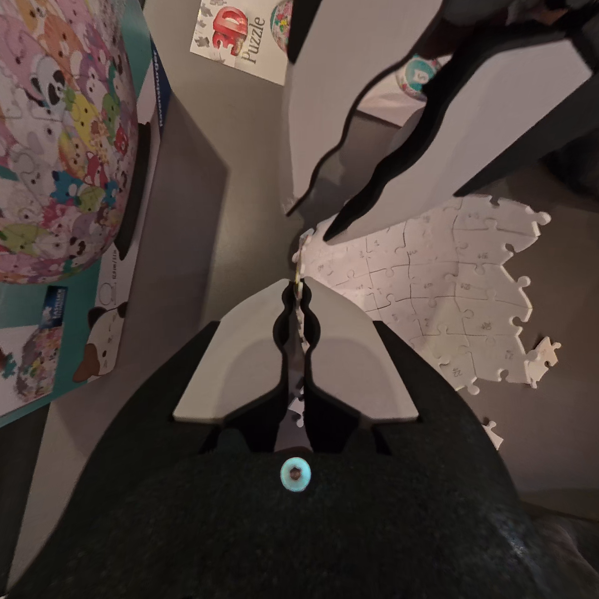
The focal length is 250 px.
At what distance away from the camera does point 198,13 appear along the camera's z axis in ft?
0.569

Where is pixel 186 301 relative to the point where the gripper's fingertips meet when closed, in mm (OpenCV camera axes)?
(-75, 11, 28)

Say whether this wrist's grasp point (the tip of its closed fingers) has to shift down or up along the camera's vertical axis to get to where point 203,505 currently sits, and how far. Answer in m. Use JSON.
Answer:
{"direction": "down", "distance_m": 0.046}

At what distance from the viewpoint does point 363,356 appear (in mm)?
80

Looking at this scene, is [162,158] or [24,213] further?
[162,158]

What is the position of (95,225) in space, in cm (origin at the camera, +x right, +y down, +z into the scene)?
(-9.7, -3.5, 11.9)

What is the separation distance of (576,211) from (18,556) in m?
0.491

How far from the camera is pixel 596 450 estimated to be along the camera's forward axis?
23.2 cm

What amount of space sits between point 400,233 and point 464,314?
66mm

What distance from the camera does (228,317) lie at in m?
0.097

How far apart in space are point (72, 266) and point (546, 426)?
1.182ft

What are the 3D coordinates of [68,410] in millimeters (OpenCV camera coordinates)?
(-145, 70, 157)

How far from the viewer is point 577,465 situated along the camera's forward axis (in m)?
0.228

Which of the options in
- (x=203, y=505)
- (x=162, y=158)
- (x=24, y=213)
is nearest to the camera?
(x=203, y=505)

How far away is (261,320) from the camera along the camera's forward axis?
0.095 metres

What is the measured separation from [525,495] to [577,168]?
0.924 ft

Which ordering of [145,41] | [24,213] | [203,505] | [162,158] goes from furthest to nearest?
[162,158], [145,41], [24,213], [203,505]

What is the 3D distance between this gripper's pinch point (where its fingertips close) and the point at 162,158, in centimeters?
12.7

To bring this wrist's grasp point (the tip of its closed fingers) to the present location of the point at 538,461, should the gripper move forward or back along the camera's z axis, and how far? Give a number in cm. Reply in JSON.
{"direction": "forward", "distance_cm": 7.7}

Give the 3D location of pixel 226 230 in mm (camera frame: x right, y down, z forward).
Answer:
(-51, -49, 176)

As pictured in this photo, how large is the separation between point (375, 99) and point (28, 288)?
0.241 m

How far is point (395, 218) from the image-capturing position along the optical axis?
0.103m

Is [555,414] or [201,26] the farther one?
[555,414]

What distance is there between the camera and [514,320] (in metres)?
0.212

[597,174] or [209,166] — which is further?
[597,174]

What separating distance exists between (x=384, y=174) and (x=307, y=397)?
83mm

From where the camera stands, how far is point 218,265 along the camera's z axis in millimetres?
175
